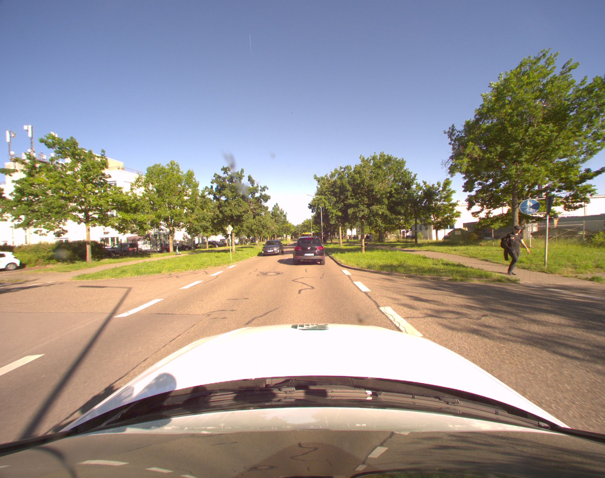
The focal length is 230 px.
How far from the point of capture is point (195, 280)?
9.64 metres

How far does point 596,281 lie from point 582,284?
986 millimetres

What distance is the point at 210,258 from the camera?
1975cm

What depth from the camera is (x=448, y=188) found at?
28.9 metres

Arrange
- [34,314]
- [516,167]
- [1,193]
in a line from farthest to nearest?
[1,193], [516,167], [34,314]

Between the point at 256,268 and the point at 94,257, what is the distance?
809 inches

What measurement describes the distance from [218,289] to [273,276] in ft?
7.72

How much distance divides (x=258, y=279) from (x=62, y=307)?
544 cm

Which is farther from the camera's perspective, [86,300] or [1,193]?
[1,193]

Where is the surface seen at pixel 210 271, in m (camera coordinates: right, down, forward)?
(-5.45, 1.86, 12.78)

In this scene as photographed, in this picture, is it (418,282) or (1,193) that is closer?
(418,282)

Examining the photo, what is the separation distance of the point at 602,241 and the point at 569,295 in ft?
46.7

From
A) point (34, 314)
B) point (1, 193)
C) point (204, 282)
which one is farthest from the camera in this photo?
point (1, 193)

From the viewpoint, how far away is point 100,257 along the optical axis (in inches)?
906

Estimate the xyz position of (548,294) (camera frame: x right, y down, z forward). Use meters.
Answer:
(6.07, 1.40, 5.69)

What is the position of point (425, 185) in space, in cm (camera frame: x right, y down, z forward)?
(1544, -671, 2941)

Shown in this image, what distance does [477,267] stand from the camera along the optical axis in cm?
954

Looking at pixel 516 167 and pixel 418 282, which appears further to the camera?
pixel 516 167

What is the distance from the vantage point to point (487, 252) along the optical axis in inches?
504

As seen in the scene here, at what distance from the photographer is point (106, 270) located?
14.6 m

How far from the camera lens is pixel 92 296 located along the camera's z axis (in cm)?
722

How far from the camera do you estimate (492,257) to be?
1155 centimetres

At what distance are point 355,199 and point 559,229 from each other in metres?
17.1
